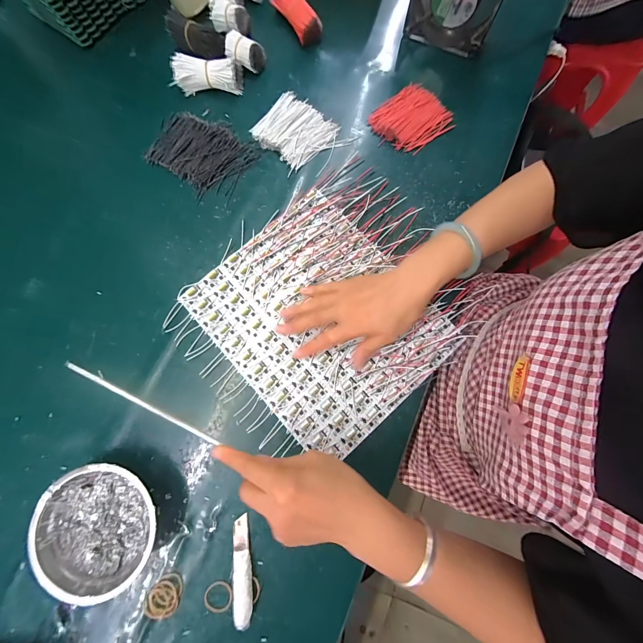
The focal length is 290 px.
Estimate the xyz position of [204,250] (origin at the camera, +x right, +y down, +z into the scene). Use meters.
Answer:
(-0.159, -0.097, 0.392)

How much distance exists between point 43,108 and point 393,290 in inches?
22.74

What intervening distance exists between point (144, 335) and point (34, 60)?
46.0 centimetres

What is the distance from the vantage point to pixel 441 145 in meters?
0.423

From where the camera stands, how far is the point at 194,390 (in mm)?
357

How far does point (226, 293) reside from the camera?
380mm

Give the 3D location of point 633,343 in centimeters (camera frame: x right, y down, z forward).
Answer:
(19.7, 1.4, 18.2)

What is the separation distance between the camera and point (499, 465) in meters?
0.264

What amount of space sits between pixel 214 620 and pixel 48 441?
0.925 ft

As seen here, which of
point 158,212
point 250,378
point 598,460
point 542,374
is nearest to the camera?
point 598,460

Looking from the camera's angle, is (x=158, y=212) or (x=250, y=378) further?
(x=158, y=212)

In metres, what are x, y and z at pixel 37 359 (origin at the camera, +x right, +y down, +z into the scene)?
(-0.353, 0.047, 0.359)

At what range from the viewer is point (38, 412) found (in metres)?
0.351

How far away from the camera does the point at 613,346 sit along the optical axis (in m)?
0.189

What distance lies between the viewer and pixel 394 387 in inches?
14.09

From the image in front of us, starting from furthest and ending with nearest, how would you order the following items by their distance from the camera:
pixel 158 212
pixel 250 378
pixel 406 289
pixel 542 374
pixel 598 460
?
pixel 158 212
pixel 250 378
pixel 406 289
pixel 542 374
pixel 598 460

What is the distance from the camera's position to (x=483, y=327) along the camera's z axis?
0.418m

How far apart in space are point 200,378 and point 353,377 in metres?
0.192

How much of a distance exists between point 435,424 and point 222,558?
0.319 meters

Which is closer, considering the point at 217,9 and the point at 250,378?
the point at 250,378

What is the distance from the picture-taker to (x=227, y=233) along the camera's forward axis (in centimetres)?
39.7

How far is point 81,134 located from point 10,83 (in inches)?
5.92
